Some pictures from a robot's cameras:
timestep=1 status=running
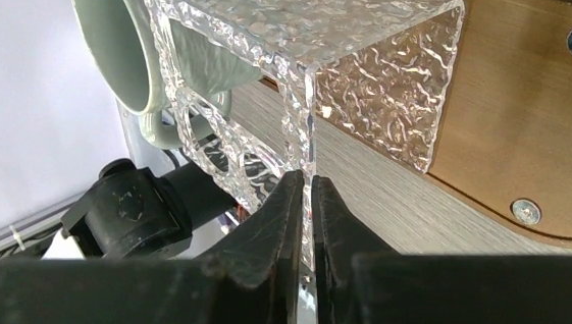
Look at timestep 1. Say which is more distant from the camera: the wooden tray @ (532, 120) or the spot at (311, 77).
the wooden tray @ (532, 120)

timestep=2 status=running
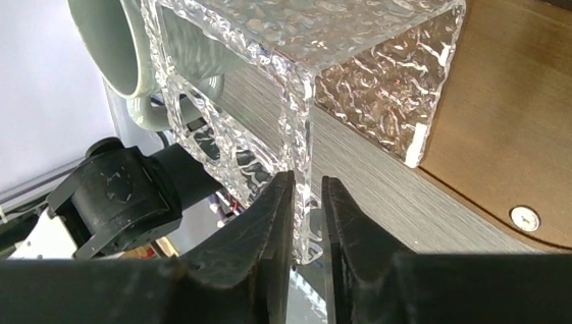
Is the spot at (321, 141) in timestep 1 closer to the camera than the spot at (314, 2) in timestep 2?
no

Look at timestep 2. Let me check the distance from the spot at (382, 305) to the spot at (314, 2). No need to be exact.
approximately 5 inches

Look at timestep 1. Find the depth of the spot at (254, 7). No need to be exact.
approximately 6 inches

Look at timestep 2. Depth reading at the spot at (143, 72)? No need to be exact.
approximately 8 inches

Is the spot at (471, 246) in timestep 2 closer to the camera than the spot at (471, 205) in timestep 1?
no

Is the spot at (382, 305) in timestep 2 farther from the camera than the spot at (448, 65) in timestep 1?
no

